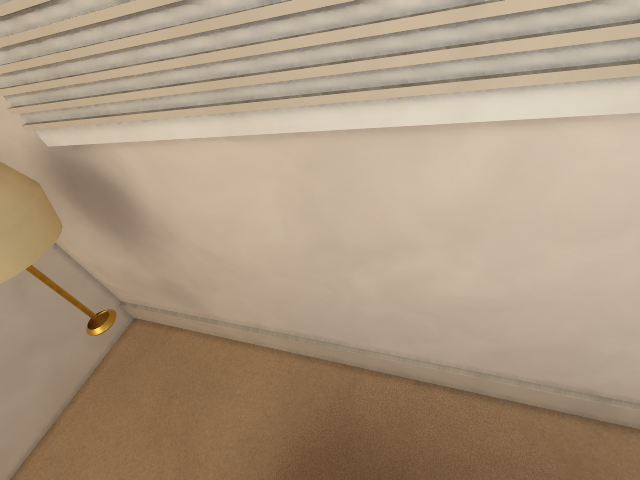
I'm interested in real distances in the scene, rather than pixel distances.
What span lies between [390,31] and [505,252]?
687mm

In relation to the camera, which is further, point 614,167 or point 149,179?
point 149,179

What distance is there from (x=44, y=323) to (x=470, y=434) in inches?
94.48

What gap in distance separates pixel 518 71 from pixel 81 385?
109.09 inches

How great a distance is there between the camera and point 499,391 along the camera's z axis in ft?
4.88

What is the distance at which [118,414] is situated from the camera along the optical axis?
74.86 inches

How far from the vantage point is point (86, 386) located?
208.7 centimetres

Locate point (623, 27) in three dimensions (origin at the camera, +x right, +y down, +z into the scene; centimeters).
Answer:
(43.3, -30.3, 45.0)

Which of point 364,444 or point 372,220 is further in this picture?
point 364,444

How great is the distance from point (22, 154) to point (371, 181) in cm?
145.5

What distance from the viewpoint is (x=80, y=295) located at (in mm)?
2049

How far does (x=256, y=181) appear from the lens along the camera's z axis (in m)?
1.01

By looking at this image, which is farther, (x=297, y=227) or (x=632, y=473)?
(x=632, y=473)

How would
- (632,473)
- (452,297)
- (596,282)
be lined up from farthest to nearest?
(632,473), (452,297), (596,282)

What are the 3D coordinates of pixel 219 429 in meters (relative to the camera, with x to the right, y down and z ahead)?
(-0.546, 1.030, 1.717)

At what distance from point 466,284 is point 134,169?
124.6 centimetres

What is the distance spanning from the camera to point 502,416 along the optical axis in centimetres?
148.6

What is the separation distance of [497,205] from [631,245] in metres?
0.33

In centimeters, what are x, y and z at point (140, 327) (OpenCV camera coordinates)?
(-133.3, 65.0, 234.5)

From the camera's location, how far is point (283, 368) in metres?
1.88

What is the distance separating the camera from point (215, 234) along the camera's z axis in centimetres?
130.7

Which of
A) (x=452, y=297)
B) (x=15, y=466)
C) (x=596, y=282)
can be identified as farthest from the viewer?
(x=15, y=466)

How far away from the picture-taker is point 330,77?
0.64m
